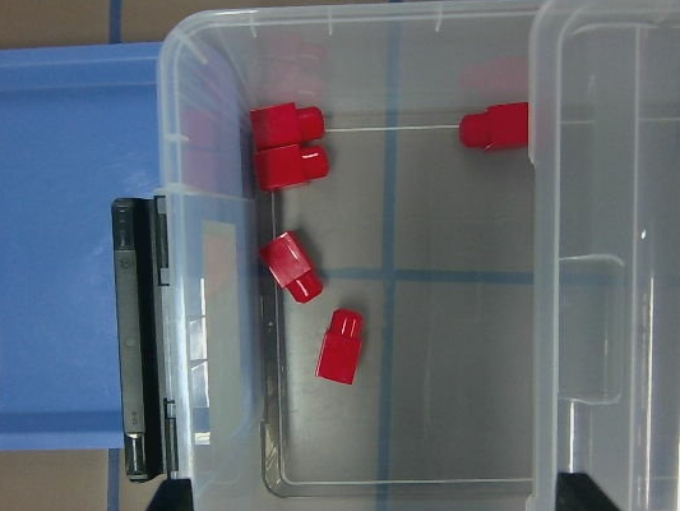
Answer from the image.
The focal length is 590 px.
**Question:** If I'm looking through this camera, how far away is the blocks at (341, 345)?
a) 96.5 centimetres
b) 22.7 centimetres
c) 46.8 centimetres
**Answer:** c

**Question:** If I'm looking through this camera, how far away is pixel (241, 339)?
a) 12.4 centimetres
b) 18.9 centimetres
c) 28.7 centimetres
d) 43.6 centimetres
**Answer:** d

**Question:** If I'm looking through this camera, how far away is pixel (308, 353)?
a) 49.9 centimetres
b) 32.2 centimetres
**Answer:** a

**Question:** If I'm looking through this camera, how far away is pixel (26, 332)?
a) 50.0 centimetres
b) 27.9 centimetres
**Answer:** a

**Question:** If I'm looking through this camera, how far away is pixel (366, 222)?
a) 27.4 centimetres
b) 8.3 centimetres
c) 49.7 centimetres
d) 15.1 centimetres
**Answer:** c

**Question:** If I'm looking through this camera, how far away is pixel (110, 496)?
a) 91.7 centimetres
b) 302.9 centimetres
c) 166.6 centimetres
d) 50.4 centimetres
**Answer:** d

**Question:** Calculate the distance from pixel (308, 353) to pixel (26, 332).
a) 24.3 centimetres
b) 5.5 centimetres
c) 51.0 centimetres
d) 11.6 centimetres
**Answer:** a

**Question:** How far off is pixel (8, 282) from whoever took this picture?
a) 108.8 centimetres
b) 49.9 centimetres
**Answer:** b

